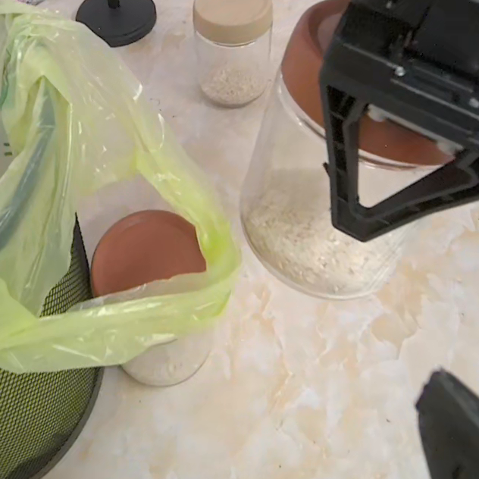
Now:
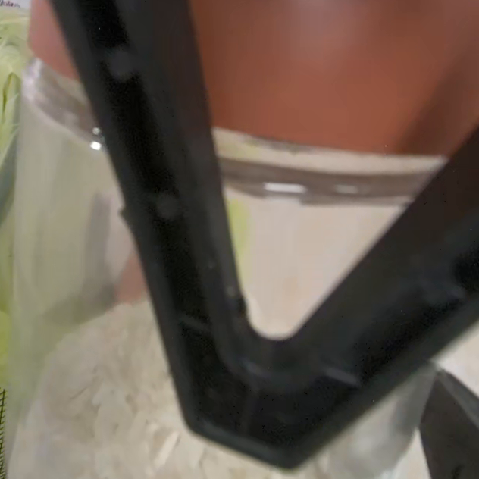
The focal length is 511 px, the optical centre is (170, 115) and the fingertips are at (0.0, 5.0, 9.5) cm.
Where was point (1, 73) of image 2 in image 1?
[30, 72]
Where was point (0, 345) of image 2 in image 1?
[7, 330]
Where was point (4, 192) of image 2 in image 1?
[28, 189]
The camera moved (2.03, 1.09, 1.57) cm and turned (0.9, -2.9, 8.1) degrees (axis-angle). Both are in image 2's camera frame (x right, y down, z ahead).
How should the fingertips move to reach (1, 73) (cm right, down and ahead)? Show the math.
In image 1: (30, 72)
Lens distortion: small
With the camera's turn undone = (30, 72) rotated by (-0.9, 2.9, -8.1) degrees = (53, 99)
Disparity in x = 53 - 1 = 52 px
Pixels from centre = 53 - 170 = -117 px
Depth = (focal length * move right - pixels from centre * move ahead) / disparity = (511 * 2.03 - (-117) * 1.57) / 52 = (1037.33 - (-183.69)) / 52 = 1221.02 / 52 = 23.5 cm
Right of the camera = (x - centre x) * depth / focal length = (1 - 170) * 23.5 / 511 = -7.8 cm
Down from the camera = (y - centre y) * depth / focal length = (73 - 115) * 23.5 / 511 = -1.9 cm
Offset = (right, down, depth) - fingertips = (-7.8, -1.9, 23.5) - (0.0, 5.0, 9.5) = (-7.8, -6.9, 14.0) cm
Would closing now pinch that exact spot? no
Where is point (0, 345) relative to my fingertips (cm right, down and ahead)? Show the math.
In image 1: (7, 330)
Lens distortion: small
With the camera's turn undone = (7, 330) rotated by (-0.9, 2.9, -8.1) degrees = (66, 356)
Disparity in x = 66 - 0 = 66 px
Pixels from centre = 66 - 170 = -104 px
Depth = (focal length * move right - pixels from centre * move ahead) / disparity = (511 * 2.03 - (-104) * 1.57) / 66 = (1037.33 - (-163.28)) / 66 = 1200.61 / 66 = 18.2 cm
Right of the camera ~ -6.1 cm
Down from the camera ~ 7.7 cm
Offset = (right, down, depth) - fingertips = (-6.1, 7.7, 18.2) - (0.0, 5.0, 9.5) = (-6.1, 2.7, 8.7) cm
Would closing now pinch that exact spot? no
